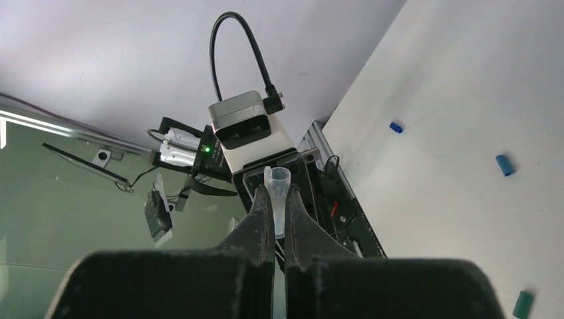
1. Point 117,226 further away than point 232,147?
[1] Yes
[2] No
[1] Yes
2. Which is the more faraway one, point 122,214 or point 537,78?
[1] point 537,78
[2] point 122,214
[2] point 122,214
3. So how far is point 122,214 from point 537,78?
[1] 0.620 m
[2] 1.175 m
[2] 1.175 m
